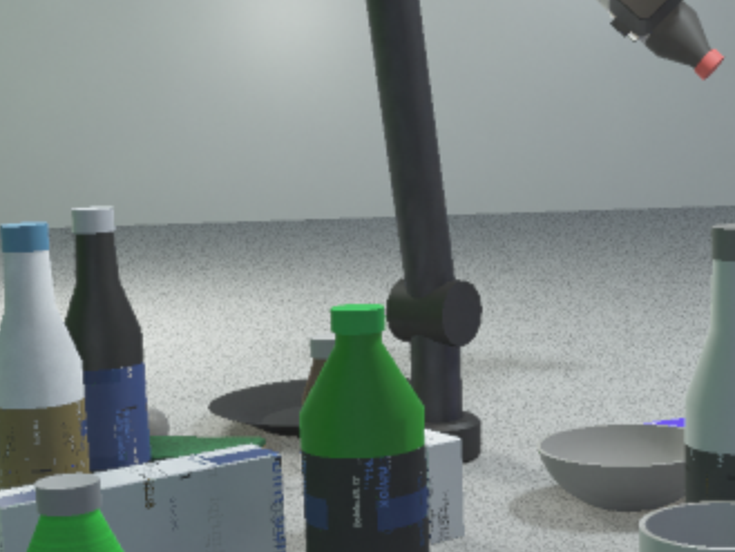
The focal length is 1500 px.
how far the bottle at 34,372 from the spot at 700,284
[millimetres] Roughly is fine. I'd say 1534 mm.
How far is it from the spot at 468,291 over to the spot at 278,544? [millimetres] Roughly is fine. Straight line: 386 mm.
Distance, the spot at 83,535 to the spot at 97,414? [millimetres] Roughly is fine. Somewhere around 411 mm.
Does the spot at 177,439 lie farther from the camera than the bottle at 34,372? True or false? True.
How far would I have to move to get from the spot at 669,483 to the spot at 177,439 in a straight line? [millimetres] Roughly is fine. Roughly 420 mm.
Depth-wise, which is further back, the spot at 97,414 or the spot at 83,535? That's the spot at 97,414.
